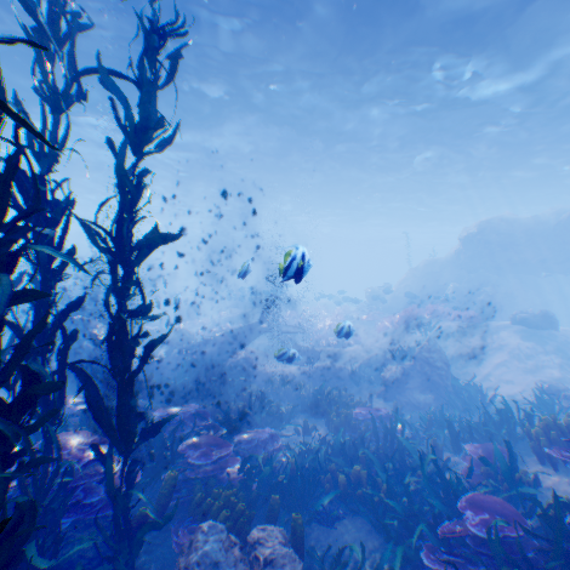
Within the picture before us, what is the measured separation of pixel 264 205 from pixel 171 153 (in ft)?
58.0

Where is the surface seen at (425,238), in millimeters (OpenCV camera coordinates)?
(26649, -8933, 71884)

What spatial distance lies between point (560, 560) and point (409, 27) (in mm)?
14113

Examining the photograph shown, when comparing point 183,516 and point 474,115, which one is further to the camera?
point 474,115

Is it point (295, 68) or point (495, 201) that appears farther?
point (495, 201)

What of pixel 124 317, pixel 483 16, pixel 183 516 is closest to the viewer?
pixel 124 317

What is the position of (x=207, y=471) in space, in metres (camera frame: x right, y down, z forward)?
(-1.32, 3.23, 6.95)

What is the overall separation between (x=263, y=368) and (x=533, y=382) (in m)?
10.6

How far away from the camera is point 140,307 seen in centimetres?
470

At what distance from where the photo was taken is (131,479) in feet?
15.9

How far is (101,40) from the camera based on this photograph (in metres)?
13.6

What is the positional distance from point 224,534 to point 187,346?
1318cm

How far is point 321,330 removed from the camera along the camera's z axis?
29.7 m

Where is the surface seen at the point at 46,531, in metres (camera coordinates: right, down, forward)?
(-2.53, 2.62, 4.37)

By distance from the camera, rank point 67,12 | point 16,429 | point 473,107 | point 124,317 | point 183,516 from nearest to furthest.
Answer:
point 16,429
point 124,317
point 67,12
point 183,516
point 473,107

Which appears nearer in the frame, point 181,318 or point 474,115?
point 474,115

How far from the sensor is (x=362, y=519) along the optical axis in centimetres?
714

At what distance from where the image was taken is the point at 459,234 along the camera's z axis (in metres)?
26.9

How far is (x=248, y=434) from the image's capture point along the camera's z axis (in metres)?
9.10

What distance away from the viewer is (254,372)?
15.7 metres

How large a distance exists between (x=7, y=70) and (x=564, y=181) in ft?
122

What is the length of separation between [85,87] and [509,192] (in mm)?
34406

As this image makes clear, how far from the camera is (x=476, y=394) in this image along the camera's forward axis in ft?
44.1
